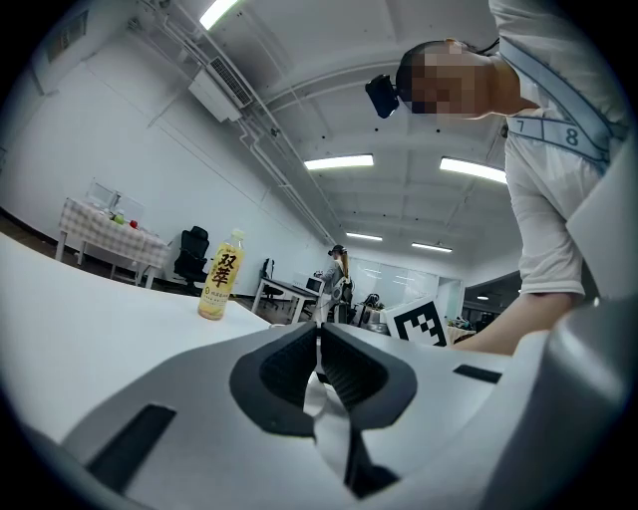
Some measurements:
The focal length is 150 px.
how far away is the surface at x=372, y=318 from the surface at x=451, y=181
(A) 1.8 metres
(B) 3.9 metres

B

How far off is the surface at x=451, y=181 from whoever took this picture?
(A) 0.8 metres
(B) 1.7 metres
(C) 1.2 metres
(D) 2.4 metres

D

At what distance from the camera does the surface at x=372, y=318 appear?
(A) 0.4 metres
(B) 0.6 metres
(C) 0.3 metres
(D) 0.2 metres

D

Camera distance of the surface at x=312, y=139?
(A) 2.7 metres
(B) 1.8 metres

A

